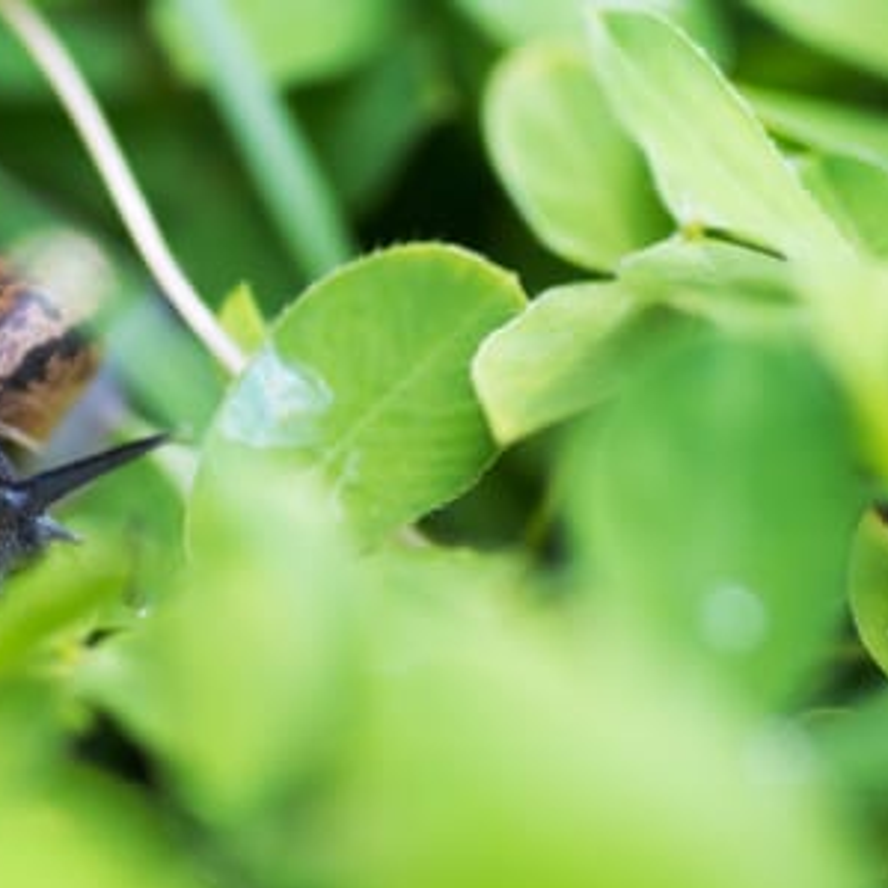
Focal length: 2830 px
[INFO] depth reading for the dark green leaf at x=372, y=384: 170 mm
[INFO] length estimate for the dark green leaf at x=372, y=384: 23 mm
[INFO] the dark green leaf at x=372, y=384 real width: 15 mm
